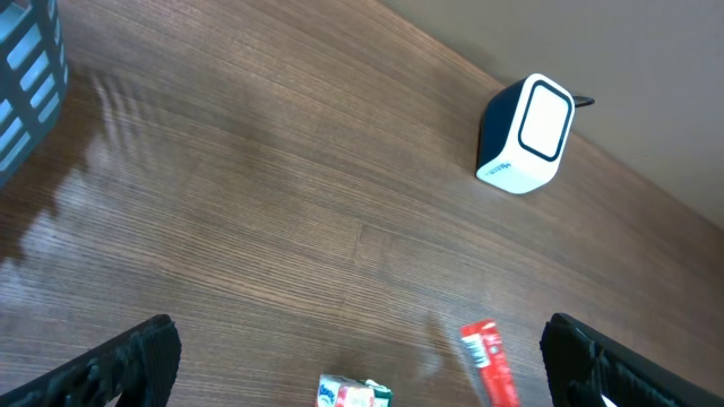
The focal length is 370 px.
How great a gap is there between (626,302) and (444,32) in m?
0.49

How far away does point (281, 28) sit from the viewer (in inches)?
14.99

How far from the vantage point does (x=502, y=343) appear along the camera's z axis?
0.42 m

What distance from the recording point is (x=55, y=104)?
0.780 feet

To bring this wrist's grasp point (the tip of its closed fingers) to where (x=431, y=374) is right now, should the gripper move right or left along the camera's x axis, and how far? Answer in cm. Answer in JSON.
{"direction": "right", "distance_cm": 7.1}

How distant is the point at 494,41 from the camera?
0.48 m

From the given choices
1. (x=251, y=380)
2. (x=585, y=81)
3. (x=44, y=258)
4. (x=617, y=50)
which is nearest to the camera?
(x=44, y=258)

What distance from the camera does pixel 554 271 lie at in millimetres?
495

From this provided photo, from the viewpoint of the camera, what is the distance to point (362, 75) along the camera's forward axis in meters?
0.42

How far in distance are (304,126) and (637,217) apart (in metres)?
0.60

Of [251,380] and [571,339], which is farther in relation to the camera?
[251,380]

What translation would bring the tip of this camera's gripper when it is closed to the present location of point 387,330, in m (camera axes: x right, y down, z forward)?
(0.025, 0.089, 0.264)

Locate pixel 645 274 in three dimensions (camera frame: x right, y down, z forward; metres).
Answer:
(0.465, 0.114, 0.598)

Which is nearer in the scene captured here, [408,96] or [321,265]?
[321,265]

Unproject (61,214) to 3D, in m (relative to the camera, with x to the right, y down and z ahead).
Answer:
(-0.216, 0.007, 0.261)

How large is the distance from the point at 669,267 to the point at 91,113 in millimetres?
851

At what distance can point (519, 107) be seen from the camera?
1.364 ft

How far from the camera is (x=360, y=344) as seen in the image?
34.4 cm

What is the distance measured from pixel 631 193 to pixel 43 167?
0.79 meters

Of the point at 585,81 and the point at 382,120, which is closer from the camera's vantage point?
the point at 382,120

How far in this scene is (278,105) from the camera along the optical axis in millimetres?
359

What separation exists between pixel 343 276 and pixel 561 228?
1.146 feet

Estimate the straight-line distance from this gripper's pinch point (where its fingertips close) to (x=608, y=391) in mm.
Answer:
55

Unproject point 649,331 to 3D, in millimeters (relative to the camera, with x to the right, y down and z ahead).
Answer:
(448, 198, 567)

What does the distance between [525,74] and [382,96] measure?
0.775 feet

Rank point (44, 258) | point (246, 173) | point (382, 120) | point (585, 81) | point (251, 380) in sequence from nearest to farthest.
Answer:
point (44, 258), point (251, 380), point (246, 173), point (382, 120), point (585, 81)

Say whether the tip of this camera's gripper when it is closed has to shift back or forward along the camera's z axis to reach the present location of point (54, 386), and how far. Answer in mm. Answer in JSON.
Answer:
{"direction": "back", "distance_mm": 35}
